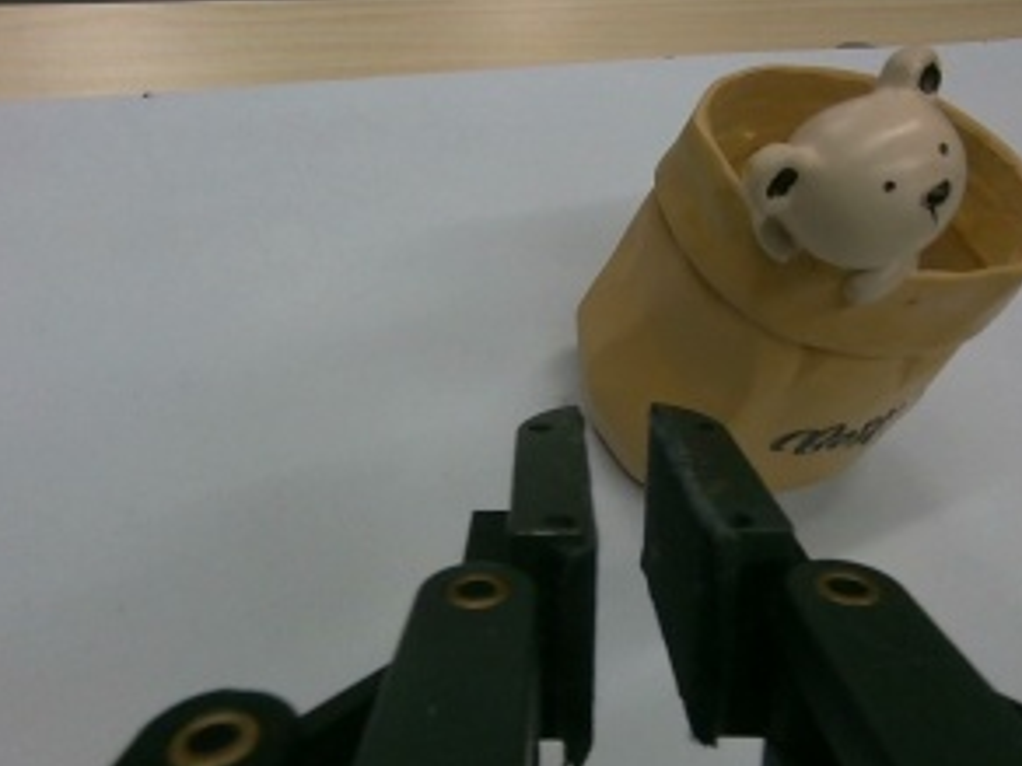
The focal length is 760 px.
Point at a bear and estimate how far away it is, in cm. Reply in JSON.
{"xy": [862, 169], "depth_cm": 11.0}
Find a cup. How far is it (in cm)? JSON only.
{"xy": [810, 288], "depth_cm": 13.1}
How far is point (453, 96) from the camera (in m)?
0.28
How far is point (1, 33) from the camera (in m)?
0.28
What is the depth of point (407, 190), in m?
0.24
